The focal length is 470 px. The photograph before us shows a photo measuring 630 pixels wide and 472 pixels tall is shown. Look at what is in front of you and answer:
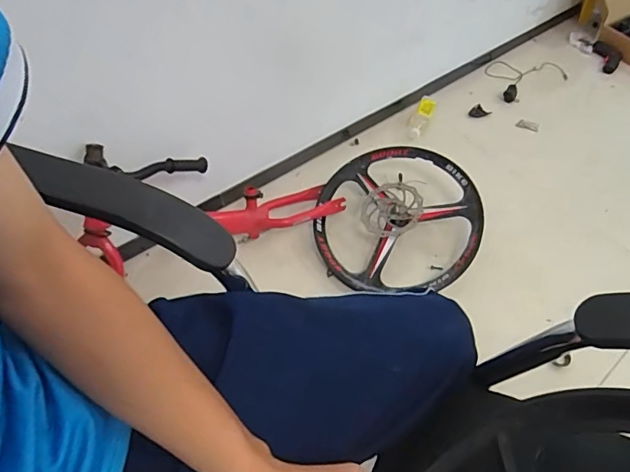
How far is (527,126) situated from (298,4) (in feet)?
2.942

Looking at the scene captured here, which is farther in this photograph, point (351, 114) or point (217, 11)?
point (351, 114)

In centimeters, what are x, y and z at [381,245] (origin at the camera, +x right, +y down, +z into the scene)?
(16.6, 2.2, 113.5)

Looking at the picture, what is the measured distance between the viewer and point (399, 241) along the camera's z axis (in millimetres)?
1200

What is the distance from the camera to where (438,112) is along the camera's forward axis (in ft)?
4.854

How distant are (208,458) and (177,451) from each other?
26 mm

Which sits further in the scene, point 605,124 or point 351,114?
point 351,114

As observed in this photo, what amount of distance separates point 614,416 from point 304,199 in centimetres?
100.9

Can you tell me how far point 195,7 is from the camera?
2.971 feet

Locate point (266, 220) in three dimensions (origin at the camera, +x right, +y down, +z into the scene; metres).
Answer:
(-0.108, -0.037, 1.146)

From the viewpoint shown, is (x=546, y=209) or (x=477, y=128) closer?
(x=546, y=209)

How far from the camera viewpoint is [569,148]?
1379 millimetres

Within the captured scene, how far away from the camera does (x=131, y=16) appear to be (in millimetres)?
898

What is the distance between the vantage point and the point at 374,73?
1.621 meters

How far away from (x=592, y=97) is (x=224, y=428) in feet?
5.467

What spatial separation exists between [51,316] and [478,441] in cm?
35.0

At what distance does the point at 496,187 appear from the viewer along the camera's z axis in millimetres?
1291

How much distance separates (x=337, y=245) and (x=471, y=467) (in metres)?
0.896

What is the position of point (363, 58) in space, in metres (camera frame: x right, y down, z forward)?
(0.168, -0.584, 1.535)

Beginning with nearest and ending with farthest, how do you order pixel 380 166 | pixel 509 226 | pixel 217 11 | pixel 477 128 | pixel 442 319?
pixel 442 319 < pixel 217 11 < pixel 509 226 < pixel 380 166 < pixel 477 128

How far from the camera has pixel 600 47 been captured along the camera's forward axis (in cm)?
164.9

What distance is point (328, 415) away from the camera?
439 millimetres

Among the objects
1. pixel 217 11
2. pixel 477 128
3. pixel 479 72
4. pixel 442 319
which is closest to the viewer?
pixel 442 319
